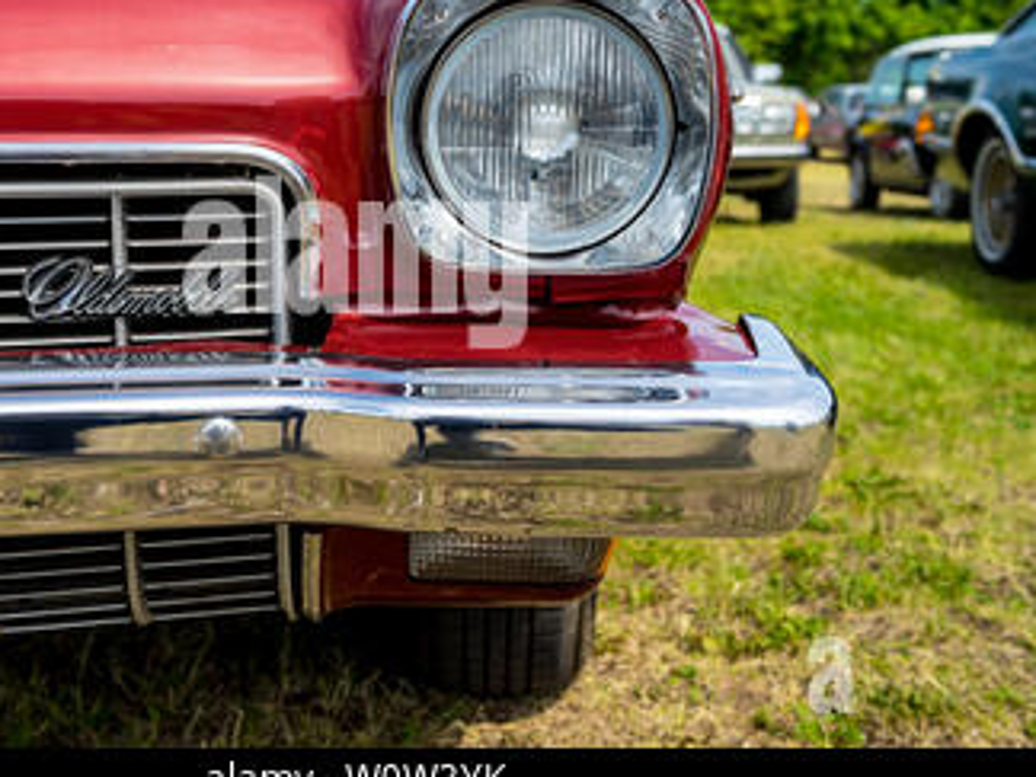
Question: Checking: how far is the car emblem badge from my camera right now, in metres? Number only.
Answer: 1.160

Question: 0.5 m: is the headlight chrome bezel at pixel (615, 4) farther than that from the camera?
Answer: Yep

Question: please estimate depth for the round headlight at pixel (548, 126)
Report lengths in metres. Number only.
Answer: 1.189

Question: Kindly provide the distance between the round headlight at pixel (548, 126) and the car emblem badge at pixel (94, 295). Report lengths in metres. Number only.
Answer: 0.339

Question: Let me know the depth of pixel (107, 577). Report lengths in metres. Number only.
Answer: 1.215

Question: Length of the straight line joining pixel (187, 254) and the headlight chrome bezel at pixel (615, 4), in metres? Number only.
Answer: 0.346

